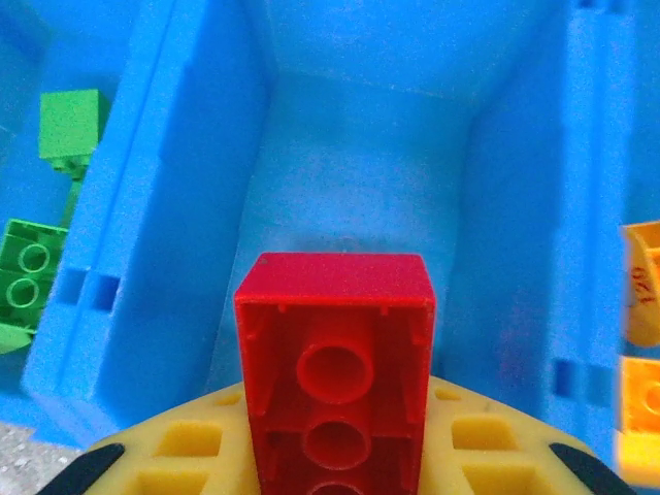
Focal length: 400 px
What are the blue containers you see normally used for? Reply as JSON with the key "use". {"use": "storing and sorting small items"}
Range to the point at (211, 389)? Reply in plain English. The point at (211, 389) appears at a camera distance of 8.7 inches.
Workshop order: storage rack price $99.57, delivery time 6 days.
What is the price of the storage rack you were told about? $99.57
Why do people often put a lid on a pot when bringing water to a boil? A lid traps heat and steam, so the water boils sooner.
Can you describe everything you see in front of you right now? I see a red toy brick held between yellow gripper fingers with dark tips, above an empty blue bin. Green bricks are in a blue bin on the left, and orange pieces are visible on the right.
What's the z-distance of the red lego at (335, 361) from the camera? Reply in plain English. The photo places the red lego at (335, 361) at a depth of 2.5 inches.
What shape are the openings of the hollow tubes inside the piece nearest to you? The openings are round.
